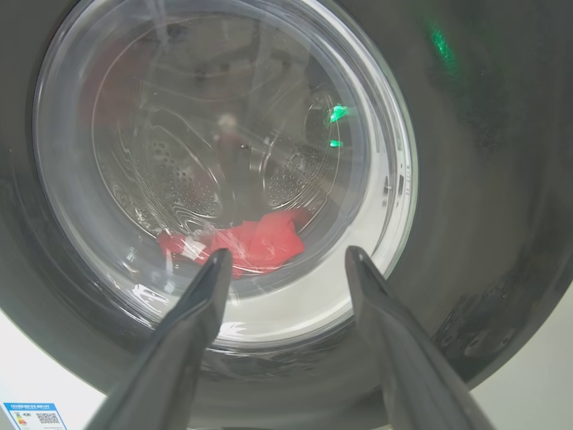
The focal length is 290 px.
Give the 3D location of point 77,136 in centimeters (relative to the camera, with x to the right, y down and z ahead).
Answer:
(-19.6, -7.4, 26.6)

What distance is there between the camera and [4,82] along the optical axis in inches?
7.93

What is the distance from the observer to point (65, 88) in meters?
0.239

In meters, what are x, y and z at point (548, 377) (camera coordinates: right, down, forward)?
(0.599, 0.374, 0.636)

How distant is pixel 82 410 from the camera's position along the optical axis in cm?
38.5

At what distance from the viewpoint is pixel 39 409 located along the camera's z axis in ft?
1.239

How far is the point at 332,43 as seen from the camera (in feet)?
0.782

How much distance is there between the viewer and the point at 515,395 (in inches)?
23.26

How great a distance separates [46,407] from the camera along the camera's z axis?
37.7cm

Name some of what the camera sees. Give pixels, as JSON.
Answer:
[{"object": "red clothes", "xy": [264, 239]}]

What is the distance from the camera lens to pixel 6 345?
12.65 inches
